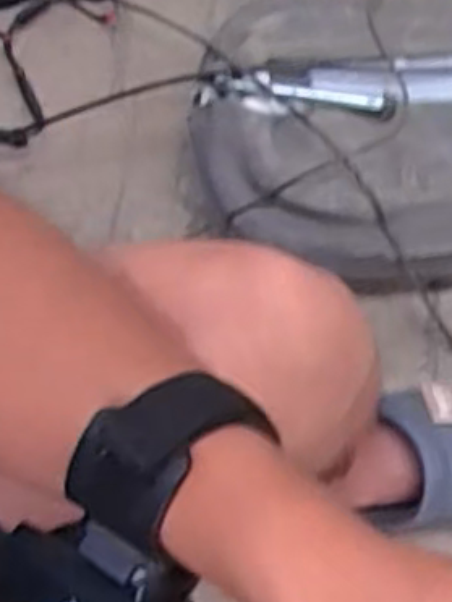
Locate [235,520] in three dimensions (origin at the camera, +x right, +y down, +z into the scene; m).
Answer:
(0.003, 0.062, 0.297)

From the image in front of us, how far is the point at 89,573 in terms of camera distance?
333 mm

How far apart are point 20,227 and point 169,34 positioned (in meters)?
0.529

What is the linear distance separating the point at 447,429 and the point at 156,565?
45.3 centimetres

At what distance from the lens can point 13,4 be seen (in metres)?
0.897

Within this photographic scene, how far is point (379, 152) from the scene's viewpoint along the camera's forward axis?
77.5 cm

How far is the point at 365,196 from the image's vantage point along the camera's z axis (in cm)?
77.1

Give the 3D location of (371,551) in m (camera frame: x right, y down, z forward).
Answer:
(0.040, 0.068, 0.285)

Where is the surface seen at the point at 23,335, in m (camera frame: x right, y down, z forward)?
(-0.068, 0.011, 0.356)

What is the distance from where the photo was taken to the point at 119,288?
360mm

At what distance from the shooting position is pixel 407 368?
82.9cm

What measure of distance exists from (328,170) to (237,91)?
98 mm

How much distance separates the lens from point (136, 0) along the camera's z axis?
0.907 metres

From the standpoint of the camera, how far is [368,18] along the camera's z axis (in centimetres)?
81.8

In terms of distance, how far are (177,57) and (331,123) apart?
0.475ft

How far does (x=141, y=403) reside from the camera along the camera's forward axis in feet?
1.034
